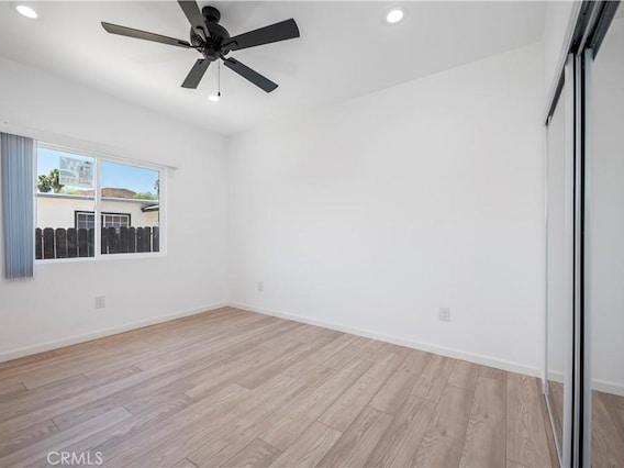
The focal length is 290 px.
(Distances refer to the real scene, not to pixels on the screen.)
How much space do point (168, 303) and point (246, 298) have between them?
109 centimetres

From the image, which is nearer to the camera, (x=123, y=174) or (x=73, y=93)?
(x=73, y=93)

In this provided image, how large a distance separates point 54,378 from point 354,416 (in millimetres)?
2346

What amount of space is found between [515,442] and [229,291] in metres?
3.82

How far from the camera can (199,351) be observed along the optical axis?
276 cm

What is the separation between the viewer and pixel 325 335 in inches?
128

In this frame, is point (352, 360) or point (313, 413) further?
point (352, 360)

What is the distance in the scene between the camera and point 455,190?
2733 mm

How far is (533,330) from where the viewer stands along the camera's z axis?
241cm

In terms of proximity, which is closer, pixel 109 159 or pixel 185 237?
pixel 109 159

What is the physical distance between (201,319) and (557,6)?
4334 millimetres

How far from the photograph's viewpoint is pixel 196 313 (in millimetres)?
4038

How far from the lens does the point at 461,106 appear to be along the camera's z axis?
271 cm

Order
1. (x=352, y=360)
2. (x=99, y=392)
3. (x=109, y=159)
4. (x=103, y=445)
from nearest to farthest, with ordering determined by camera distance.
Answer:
(x=103, y=445) < (x=99, y=392) < (x=352, y=360) < (x=109, y=159)

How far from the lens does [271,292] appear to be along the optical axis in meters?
4.05

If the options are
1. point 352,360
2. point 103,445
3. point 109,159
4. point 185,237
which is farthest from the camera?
point 185,237

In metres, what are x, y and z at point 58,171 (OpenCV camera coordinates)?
(-2.70, -0.66, 2.90)

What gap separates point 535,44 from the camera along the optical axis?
7.85 ft

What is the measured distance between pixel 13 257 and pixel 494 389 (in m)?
4.18

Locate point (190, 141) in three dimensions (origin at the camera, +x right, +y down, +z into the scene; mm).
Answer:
(-1762, -1337, 4028)

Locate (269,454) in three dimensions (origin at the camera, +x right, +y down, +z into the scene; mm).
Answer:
(-225, 1147, 1474)

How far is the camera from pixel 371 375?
92.7 inches

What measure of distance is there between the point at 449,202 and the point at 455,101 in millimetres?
947
